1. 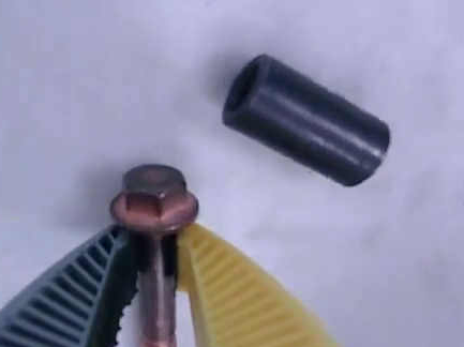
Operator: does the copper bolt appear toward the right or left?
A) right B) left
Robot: B
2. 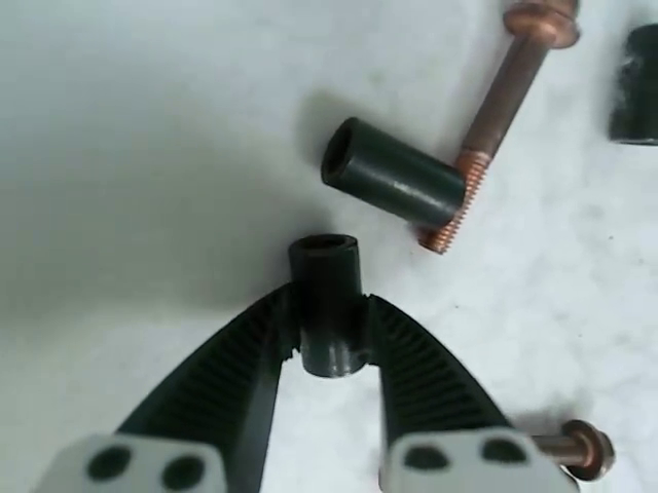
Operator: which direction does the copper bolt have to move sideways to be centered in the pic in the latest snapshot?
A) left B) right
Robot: A
